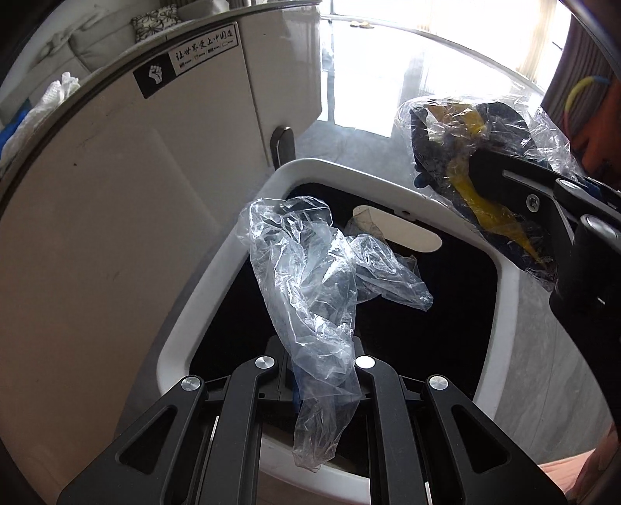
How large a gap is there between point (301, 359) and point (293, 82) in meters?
0.378

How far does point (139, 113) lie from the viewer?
0.414 feet

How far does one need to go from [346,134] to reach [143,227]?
24.79 inches

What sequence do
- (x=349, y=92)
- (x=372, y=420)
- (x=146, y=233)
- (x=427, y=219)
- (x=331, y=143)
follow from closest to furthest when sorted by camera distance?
(x=372, y=420), (x=427, y=219), (x=146, y=233), (x=331, y=143), (x=349, y=92)

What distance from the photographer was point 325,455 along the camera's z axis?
0.073 m

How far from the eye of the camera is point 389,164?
57.8 centimetres

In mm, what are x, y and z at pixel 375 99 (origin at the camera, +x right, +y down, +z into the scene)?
(252, -635, 768)

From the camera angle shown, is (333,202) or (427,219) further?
(333,202)

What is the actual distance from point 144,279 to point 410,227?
10.40 inches

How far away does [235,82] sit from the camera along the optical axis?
0.201m

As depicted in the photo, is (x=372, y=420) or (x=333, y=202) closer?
(x=372, y=420)

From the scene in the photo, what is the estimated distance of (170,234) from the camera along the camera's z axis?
22.7 cm

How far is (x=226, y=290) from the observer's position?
154 mm

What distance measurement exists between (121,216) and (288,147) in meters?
0.284

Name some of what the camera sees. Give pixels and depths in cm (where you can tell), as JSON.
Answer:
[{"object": "crumpled clear plastic bag", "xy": [311, 280]}, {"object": "white trash bin", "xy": [217, 268], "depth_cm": 14.9}, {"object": "black-and-white sticker", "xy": [186, 58]}, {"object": "curved cream cabinet", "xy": [117, 233], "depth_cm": 15.8}]

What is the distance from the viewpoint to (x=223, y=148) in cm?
24.7

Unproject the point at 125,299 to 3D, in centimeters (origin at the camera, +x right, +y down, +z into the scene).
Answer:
(-19.1, 4.1, 18.8)

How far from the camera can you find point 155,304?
0.774 feet
